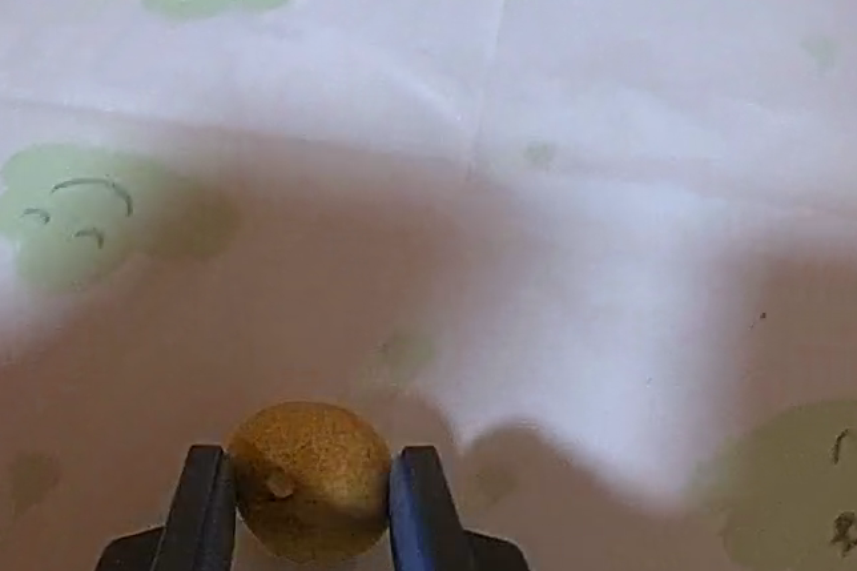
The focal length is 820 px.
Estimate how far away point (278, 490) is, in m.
0.12
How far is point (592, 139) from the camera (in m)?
0.19
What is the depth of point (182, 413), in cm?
15.8
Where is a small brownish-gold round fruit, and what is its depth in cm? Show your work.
Pixel: (309, 482)
Endpoints: (308, 401), (308, 563)
Span in pixels = 563 - 401 = 162 px
Real span ≈ 2.6 cm
Distance = focal length * real span / span in pixels = 820 * 2.6 / 162 = 13.2 cm
